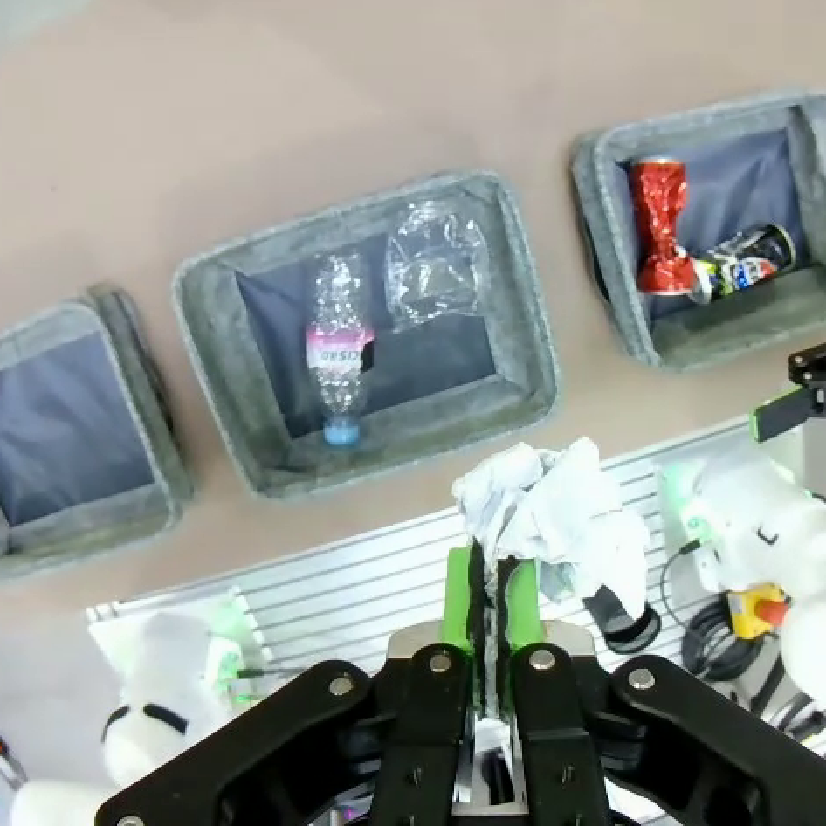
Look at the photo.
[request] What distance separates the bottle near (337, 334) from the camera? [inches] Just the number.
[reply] 20.5
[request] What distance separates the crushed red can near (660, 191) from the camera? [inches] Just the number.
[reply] 20.5
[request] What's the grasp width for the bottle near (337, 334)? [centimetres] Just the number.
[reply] 4.6
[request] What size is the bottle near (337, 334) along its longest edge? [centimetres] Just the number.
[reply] 16.7
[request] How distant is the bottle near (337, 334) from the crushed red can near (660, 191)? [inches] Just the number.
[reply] 12.3
